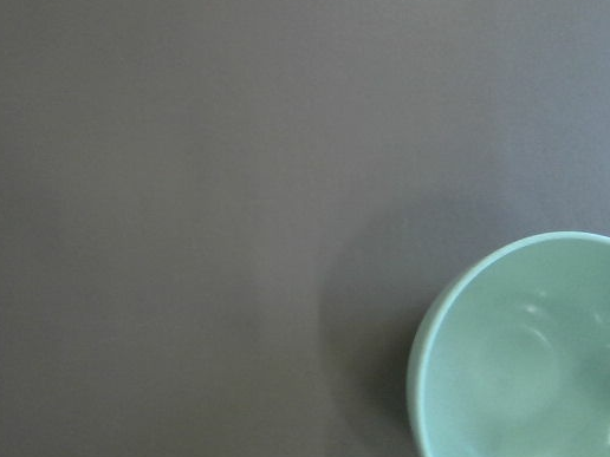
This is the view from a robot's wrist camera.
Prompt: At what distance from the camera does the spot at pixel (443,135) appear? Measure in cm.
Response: 28.0

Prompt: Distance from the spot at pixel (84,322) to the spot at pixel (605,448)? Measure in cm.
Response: 24.4

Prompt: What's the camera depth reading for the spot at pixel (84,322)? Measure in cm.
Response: 24.5

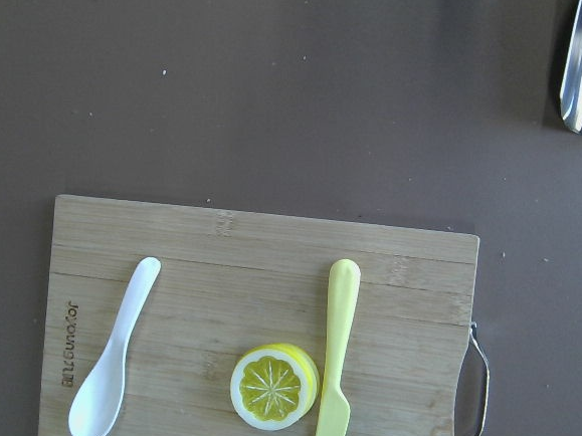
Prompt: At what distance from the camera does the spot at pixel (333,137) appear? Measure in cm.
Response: 35.6

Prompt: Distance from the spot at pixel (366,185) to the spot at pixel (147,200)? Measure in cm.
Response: 17.7

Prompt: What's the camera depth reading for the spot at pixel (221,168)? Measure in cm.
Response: 36.9

